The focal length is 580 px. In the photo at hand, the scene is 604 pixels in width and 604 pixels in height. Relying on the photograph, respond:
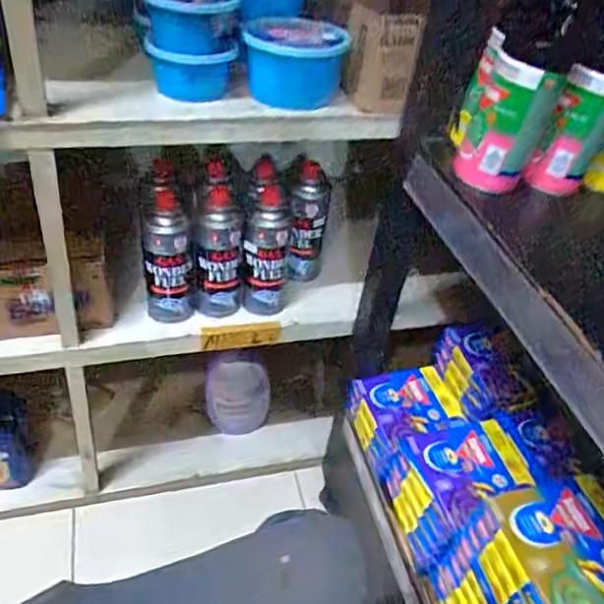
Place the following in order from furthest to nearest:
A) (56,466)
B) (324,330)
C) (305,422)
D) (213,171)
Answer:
(305,422)
(56,466)
(324,330)
(213,171)

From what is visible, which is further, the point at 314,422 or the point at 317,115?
the point at 314,422

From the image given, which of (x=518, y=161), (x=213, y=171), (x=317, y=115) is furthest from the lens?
(x=213, y=171)

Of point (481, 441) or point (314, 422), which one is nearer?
point (481, 441)

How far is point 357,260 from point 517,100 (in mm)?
571

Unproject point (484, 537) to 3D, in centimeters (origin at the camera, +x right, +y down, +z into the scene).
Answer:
(18.9, 24.5, 60.6)

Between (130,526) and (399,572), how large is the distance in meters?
0.52

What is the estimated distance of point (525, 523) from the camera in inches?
22.96

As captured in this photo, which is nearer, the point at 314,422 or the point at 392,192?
the point at 392,192

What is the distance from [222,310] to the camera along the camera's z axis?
834 mm

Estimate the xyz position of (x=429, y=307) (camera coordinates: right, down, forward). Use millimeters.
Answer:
(199, 8, 913)

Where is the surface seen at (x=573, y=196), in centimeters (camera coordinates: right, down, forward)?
(28.0, -10.9, 60.1)

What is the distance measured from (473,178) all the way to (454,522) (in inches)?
15.22

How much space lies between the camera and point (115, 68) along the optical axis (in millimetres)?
651

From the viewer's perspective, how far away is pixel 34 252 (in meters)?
0.75

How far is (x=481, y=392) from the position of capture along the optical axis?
32.21 inches

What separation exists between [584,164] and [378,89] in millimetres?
224

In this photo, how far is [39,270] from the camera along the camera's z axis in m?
0.73

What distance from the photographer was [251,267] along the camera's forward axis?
79.6 centimetres

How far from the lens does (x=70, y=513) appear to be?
1.03 m

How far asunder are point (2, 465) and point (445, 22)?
2.992 ft

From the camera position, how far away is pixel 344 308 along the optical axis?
860mm

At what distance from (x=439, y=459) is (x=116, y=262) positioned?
1.587 ft
